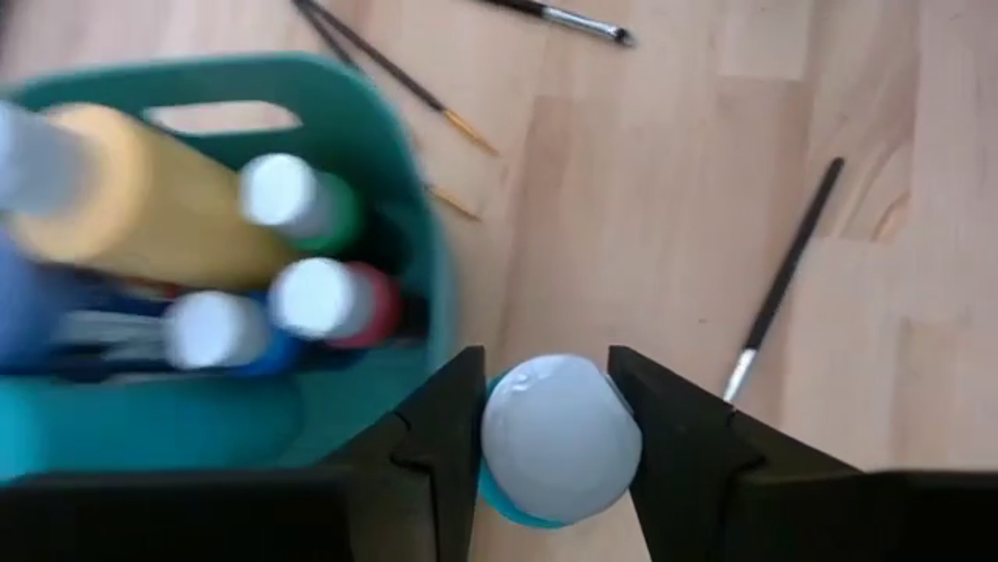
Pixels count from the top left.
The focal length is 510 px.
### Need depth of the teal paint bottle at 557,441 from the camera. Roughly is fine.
Maybe 9 centimeters.

